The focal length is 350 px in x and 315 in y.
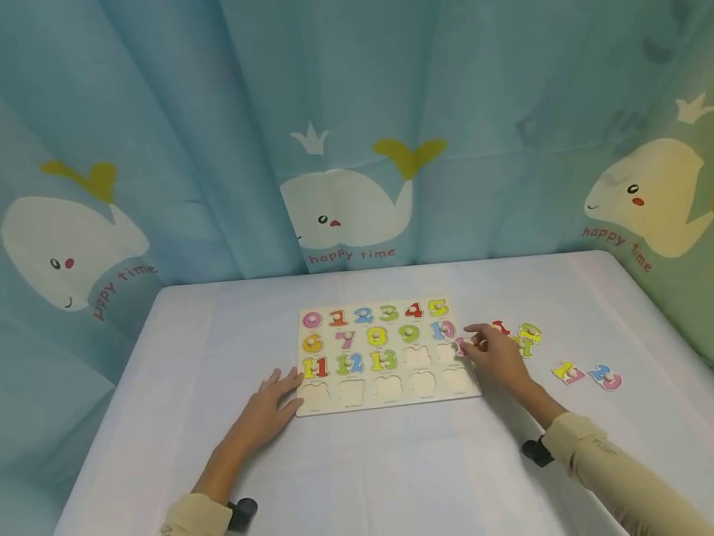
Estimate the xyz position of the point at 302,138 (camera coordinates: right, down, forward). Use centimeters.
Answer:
(-7.4, -19.7, 48.2)

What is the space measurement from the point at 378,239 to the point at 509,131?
0.305 metres

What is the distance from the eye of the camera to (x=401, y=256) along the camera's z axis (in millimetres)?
749

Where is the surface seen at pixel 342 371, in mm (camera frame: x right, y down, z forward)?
(-24, 193, 594)

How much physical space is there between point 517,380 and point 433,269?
33.2 cm

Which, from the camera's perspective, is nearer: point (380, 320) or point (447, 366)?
point (447, 366)

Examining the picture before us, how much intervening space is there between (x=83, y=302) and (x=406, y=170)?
2.000ft

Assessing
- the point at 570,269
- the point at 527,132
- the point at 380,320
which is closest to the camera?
the point at 527,132

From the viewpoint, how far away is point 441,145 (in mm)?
537

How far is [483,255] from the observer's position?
0.759m

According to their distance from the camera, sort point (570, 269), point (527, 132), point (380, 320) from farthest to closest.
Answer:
point (570, 269), point (380, 320), point (527, 132)

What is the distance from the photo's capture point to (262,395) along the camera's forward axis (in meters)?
0.517

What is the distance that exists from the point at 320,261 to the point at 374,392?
30.5cm

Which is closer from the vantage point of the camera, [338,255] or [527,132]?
[527,132]

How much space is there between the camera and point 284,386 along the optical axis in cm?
54.4

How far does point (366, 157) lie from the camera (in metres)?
0.538

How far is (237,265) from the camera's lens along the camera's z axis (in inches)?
28.56

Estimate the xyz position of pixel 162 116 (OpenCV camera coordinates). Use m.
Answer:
(-0.258, -0.224, 0.479)

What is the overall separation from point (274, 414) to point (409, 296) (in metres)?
0.340

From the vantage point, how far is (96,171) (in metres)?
0.543

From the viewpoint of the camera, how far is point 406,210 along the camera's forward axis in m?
0.643

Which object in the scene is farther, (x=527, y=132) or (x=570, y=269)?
(x=570, y=269)

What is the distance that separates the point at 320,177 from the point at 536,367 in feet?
1.633
